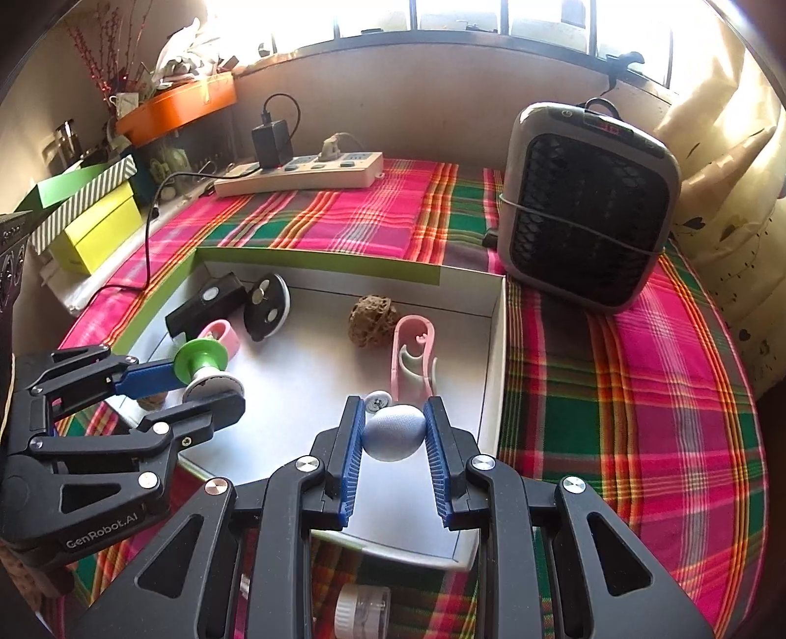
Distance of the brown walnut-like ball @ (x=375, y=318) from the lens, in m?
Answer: approximately 0.159 meters
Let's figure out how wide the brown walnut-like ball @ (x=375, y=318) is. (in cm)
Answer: approximately 2.5 centimeters
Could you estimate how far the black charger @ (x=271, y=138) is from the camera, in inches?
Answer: approximately 12.7 inches
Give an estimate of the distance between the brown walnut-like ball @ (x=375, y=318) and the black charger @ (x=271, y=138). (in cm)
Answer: approximately 33.4 centimeters
